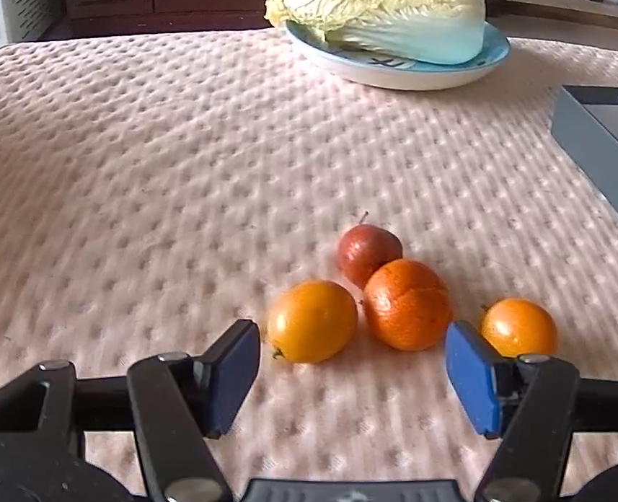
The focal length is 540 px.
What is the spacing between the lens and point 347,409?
0.209m

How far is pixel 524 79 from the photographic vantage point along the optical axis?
0.452 meters

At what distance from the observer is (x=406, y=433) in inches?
7.90

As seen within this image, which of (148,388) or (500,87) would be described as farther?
(500,87)

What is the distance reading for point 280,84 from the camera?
419 mm

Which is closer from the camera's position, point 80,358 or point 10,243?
point 80,358

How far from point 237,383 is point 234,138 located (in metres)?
0.257

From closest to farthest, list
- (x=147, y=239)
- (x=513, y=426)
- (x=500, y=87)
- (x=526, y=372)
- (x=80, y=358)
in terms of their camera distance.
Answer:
(x=513, y=426), (x=526, y=372), (x=80, y=358), (x=147, y=239), (x=500, y=87)

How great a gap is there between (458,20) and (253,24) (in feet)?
4.695

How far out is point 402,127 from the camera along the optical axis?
37.4 cm

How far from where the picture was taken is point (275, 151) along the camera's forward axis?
0.348 meters

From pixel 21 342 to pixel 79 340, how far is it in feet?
0.099

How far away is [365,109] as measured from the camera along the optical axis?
0.391 m

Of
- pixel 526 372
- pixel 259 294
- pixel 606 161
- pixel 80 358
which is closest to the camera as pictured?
pixel 526 372

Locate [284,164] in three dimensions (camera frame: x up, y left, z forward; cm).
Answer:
(5.4, 1.6, 33.5)

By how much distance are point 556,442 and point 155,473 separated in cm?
5.6

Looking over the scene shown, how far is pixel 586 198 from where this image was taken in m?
0.317

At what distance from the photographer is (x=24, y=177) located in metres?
0.313

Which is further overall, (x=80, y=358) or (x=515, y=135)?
(x=515, y=135)

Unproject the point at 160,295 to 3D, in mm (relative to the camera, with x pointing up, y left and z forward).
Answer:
(-22, 71, 250)

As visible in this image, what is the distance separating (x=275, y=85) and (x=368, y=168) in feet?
0.439

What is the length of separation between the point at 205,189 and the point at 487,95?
10.02 inches

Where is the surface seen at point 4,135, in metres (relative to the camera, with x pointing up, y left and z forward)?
(0.081, 0.231, 0.353)
